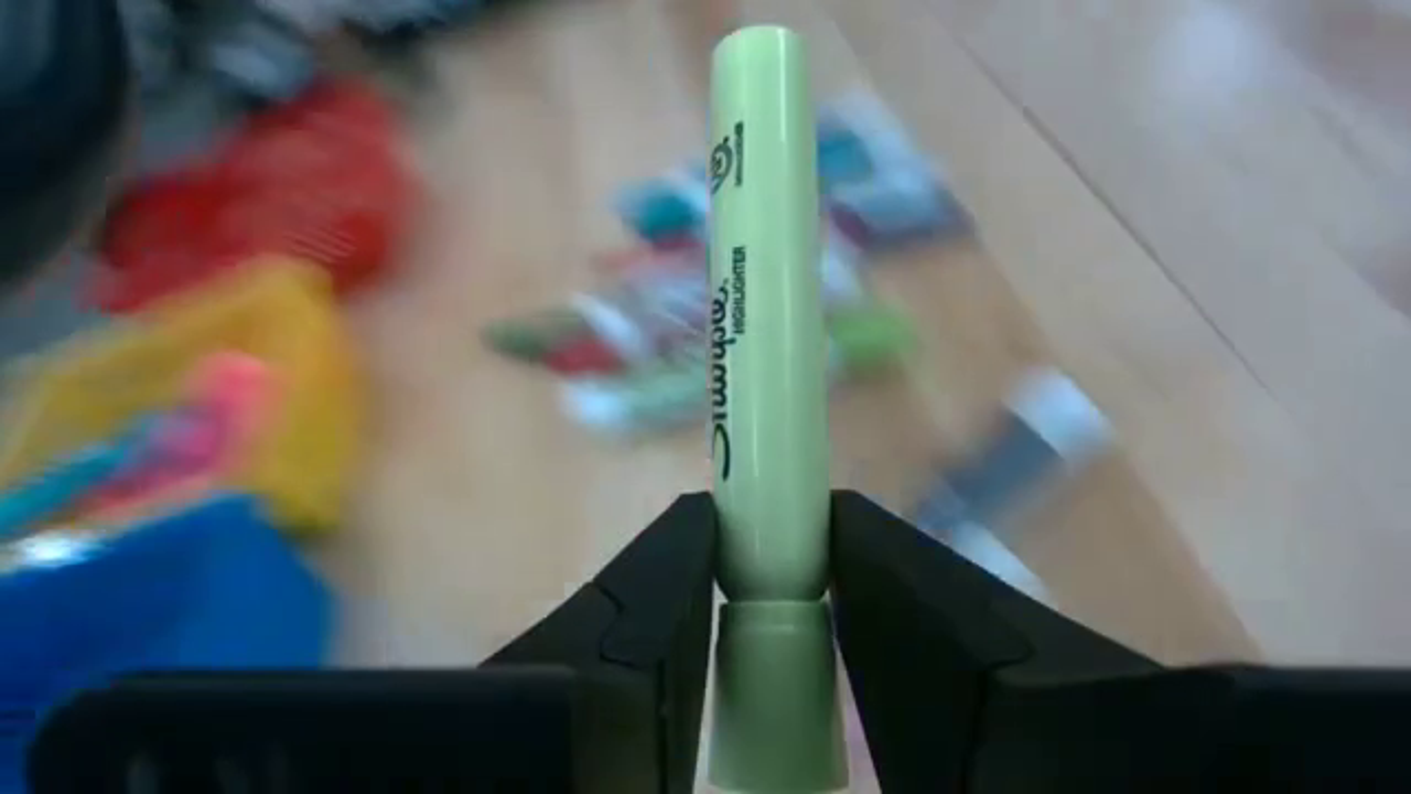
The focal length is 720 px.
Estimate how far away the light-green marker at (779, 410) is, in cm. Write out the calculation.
True size: about 1.7 cm
Edge pixels: (713, 410), (827, 410)
Size in pixels = 827 - 713 = 114 px
Distance from the camera = focal length * true size / size in pixels = 720 * 1.7 / 114 = 10.7 cm
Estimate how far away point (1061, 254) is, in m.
0.25
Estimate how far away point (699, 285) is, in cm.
27.8
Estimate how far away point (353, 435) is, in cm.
31.1
